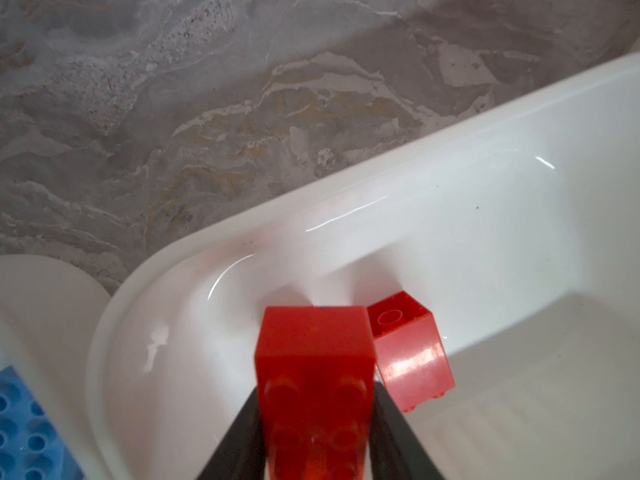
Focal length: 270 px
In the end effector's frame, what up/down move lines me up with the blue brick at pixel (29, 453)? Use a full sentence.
The TCP, moving up or down in gripper coordinates to center on the blue brick at pixel (29, 453), needs to go 45 mm down.
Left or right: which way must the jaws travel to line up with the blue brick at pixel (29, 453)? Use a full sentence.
To grasp the blue brick at pixel (29, 453), the jaws have to slide left.
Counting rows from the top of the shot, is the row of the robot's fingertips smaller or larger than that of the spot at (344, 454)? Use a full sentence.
The row number is smaller for the robot's fingertips.
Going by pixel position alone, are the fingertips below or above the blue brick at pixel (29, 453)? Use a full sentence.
The fingertips appear above the blue brick at pixel (29, 453) in the photo.
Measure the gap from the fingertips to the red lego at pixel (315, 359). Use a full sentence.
The Euclidean distance from the gripper fingertips to the red lego at pixel (315, 359) is 33 mm.
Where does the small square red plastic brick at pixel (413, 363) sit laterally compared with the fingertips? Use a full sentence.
The lateral shift required before the jaws line up with the small square red plastic brick at pixel (413, 363) is 44 mm to the right.
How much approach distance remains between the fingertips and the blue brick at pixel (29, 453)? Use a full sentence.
In the pointing direction, the distance still to close between the jaws and the blue brick at pixel (29, 453) is 5 mm.
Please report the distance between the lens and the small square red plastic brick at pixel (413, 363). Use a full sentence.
The depth of the small square red plastic brick at pixel (413, 363) is 126 mm.
